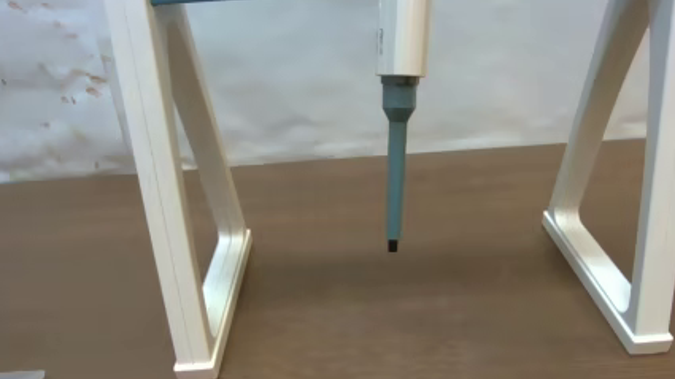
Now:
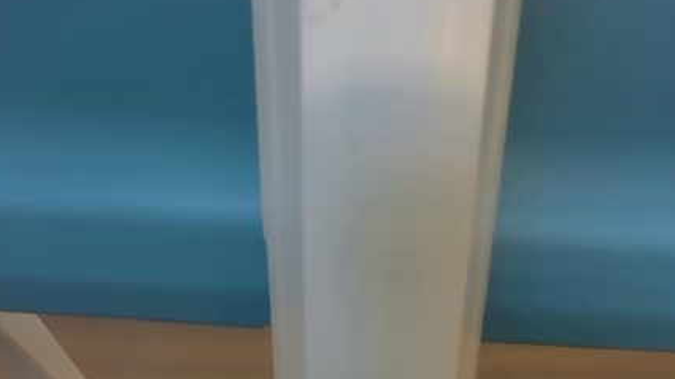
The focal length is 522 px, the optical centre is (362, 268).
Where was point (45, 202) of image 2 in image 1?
out of view
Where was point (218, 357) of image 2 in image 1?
[289, 195]
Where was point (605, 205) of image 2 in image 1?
out of view
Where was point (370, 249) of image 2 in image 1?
out of view
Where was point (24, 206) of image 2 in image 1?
out of view
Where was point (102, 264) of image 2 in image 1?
out of view
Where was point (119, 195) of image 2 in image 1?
out of view
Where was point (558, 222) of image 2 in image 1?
out of view
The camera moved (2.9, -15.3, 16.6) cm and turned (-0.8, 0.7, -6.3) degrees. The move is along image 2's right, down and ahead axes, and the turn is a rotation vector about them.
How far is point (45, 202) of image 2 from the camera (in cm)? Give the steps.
In image 1: out of view, so can't triangulate
Depth by eye ~ 6.9 cm
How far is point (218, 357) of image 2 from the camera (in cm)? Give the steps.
In image 1: (289, 195)
Lens distortion: small
With the camera's turn undone = (289, 195) rotated by (0.8, -0.7, 6.3) degrees = (291, 179)
Shift in y = 179 - 357 = -178 px
Pixels from centre = 179 - 268 = -89 px
Depth = (focal length * move down - pixels from centre * move ahead) / shift = (522 * (-15.3) - (-89) * 16.6) / (-178) = (-7986.6 - (-1477.4)) / (-178) = -6509.2 / (-178) = 36.6 cm
